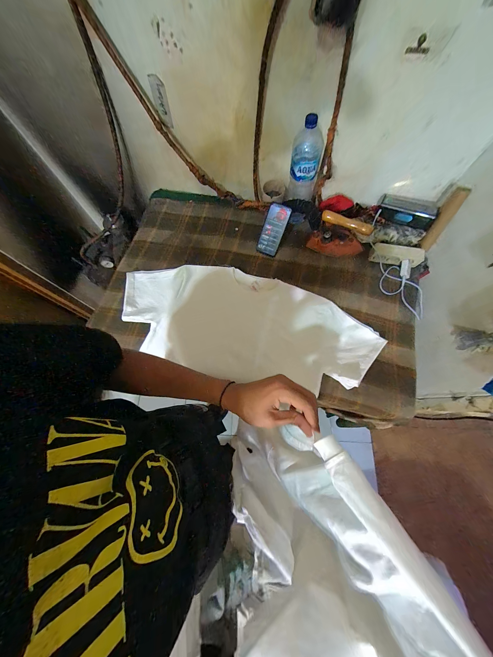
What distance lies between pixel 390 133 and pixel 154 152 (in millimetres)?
822

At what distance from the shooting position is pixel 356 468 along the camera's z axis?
8.51 inches

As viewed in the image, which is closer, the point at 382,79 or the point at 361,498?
the point at 361,498

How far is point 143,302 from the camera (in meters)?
0.72

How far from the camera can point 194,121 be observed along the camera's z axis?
2.376 ft

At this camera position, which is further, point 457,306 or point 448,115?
point 457,306

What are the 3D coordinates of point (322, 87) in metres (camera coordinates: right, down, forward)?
(0.187, -0.598, 0.538)

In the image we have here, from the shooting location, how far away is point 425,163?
644mm

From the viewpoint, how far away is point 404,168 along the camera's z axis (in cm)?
66.6

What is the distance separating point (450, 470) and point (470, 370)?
3.696 ft

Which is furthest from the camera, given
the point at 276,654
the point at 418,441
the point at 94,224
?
the point at 418,441

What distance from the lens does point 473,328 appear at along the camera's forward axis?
59.8cm

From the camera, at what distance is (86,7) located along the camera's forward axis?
0.53m

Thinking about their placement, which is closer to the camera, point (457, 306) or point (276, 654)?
point (276, 654)

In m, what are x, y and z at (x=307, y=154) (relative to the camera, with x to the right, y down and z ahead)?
(0.182, -0.516, 0.642)

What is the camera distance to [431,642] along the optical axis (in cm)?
14.5

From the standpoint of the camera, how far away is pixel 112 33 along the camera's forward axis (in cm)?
61.0

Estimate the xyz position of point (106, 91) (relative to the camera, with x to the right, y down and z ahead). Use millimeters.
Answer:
(-441, -747, 683)

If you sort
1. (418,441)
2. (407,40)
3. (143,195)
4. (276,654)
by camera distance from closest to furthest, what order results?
1. (276,654)
2. (407,40)
3. (143,195)
4. (418,441)

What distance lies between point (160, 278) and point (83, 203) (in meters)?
0.86

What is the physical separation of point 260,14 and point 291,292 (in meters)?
0.65

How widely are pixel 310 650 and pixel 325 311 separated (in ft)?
2.10

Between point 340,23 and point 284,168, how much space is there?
310 mm
